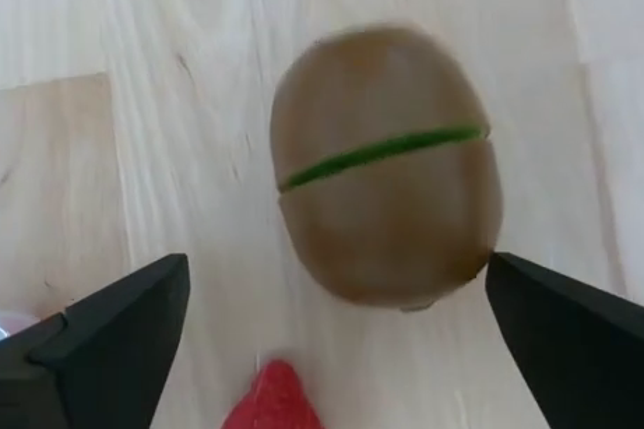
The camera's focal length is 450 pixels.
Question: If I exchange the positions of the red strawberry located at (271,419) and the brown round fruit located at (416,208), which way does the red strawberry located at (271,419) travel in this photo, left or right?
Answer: Right.

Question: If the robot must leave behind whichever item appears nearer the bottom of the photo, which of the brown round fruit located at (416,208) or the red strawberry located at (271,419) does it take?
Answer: The brown round fruit.

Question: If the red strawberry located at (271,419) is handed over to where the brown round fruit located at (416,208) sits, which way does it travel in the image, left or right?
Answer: Right.

